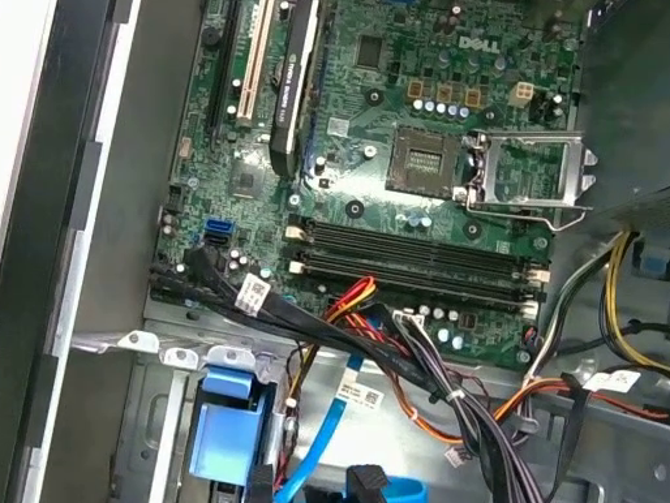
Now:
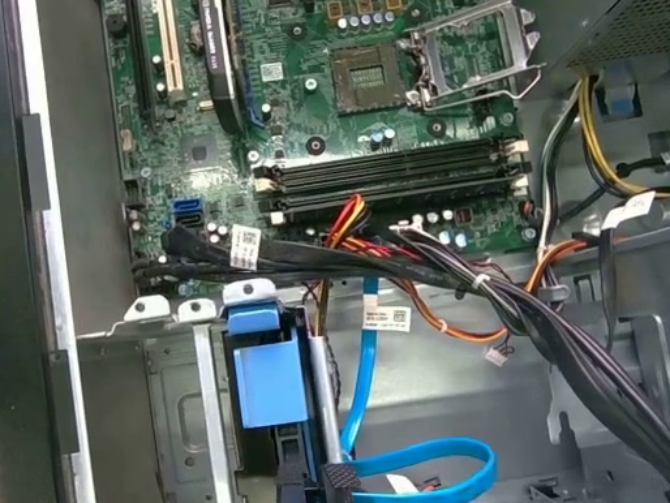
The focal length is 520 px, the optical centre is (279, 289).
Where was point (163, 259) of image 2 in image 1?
[181, 268]
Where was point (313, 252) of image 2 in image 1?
[311, 320]
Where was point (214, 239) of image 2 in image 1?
[233, 265]
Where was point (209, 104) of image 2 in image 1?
[268, 141]
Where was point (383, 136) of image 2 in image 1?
[420, 222]
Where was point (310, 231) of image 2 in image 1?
[322, 288]
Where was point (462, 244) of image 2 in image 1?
[457, 346]
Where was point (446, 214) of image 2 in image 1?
[452, 314]
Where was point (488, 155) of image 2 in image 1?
[510, 272]
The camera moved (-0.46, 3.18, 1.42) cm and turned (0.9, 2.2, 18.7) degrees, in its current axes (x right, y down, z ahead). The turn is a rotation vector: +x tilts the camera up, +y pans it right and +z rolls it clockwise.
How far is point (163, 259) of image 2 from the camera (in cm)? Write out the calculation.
Match in image 1: (181, 268)
Lens distortion: small
With the camera's turn undone = (181, 268) rotated by (-0.9, -2.2, -18.7) degrees = (160, 312)
Disparity in y = 312 - 259 = 53 px
Pixels from centre = 312 - 289 = 23 px
Depth = (focal length · move down - pixels from centre · move ahead) / disparity = (520 · 3.18 - 23 · 1.42) / 53 = (1653.6 - 32.66) / 53 = 1620.94 / 53 = 30.6 cm
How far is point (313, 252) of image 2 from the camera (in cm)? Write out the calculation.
Match in image 1: (311, 320)
Lens distortion: small
With the camera's turn undone = (311, 320) rotated by (-0.9, -2.2, -18.7) degrees = (301, 319)
Disparity in y = 319 - 252 = 67 px
Pixels from centre = 319 - 289 = 30 px
Depth = (focal length · move down - pixels from centre · move ahead) / disparity = (520 · 3.18 - 30 · 1.42) / 67 = (1653.6 - 42.6) / 67 = 1611 / 67 = 24.0 cm
